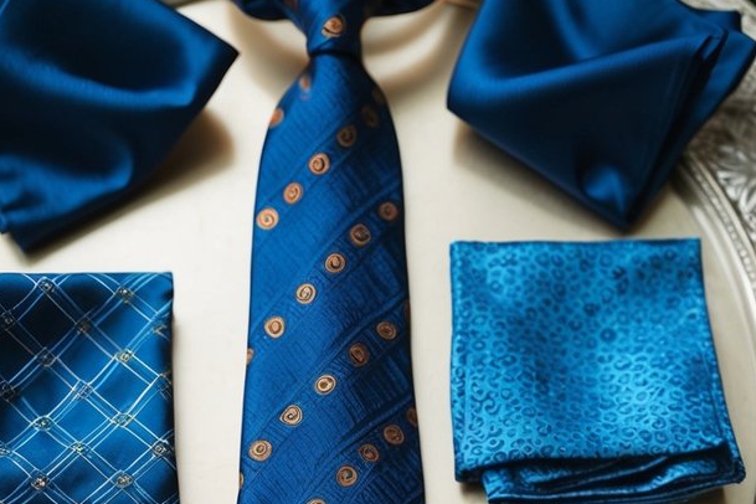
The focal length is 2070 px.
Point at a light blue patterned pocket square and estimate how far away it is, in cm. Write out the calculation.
Location: (586, 376)
Opposite edges: (462, 243), (695, 494)
Size in pixels = √((695 − 462)² + (494 − 243)²) = 342 px
True size ≈ 13.5 cm
Distance from the camera = focal length × true size ÷ size in pixels = 2070 × 13.5 ÷ 342 = 81.7 cm
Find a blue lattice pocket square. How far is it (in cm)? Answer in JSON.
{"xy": [46, 416], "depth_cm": 80.1}
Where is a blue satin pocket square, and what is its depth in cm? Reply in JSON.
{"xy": [594, 61], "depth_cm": 85.5}
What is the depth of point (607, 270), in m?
0.845
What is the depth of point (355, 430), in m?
0.804
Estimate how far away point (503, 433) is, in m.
0.800
